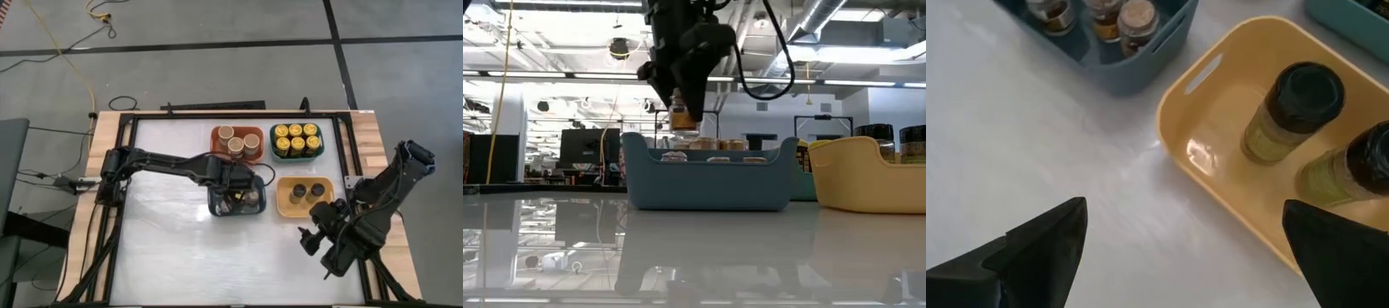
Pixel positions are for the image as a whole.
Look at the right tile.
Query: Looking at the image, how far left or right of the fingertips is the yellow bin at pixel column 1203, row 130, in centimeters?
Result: Best guess: 3.3 centimeters to the right.
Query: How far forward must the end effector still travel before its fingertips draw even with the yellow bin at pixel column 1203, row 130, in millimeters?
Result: 183 millimeters forward.
